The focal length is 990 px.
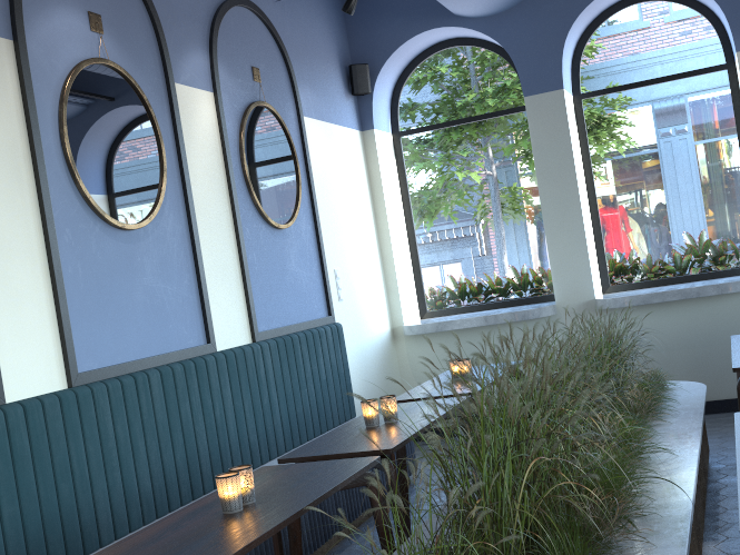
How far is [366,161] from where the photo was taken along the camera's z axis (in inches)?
331

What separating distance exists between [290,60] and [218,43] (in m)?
1.11

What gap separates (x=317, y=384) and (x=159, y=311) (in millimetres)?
1771

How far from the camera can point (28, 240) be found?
4.20 meters

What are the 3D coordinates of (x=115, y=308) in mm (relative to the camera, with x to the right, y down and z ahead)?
(-1215, 149, 4706)

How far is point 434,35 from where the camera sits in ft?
27.4

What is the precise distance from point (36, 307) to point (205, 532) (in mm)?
1708

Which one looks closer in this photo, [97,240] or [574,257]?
[97,240]

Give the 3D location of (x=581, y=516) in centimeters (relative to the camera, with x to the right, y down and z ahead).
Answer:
(62, 71, 290)

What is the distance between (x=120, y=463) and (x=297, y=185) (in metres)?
2.97

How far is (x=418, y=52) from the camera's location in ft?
28.5

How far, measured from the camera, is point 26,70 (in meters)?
4.32

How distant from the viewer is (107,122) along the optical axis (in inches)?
191

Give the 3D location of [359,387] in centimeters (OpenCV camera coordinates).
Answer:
(-8, 84, 750)

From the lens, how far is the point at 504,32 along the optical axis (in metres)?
7.96

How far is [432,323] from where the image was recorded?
26.2 feet

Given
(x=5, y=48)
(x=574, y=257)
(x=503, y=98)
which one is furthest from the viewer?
(x=503, y=98)

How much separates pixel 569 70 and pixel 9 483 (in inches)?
232

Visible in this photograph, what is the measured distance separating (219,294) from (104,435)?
149 centimetres

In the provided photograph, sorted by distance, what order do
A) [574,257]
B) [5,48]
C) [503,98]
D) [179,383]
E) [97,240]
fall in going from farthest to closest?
[503,98]
[574,257]
[179,383]
[97,240]
[5,48]

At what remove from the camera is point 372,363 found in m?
7.83

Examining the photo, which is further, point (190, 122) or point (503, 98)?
point (503, 98)

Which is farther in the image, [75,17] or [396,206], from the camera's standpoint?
[396,206]
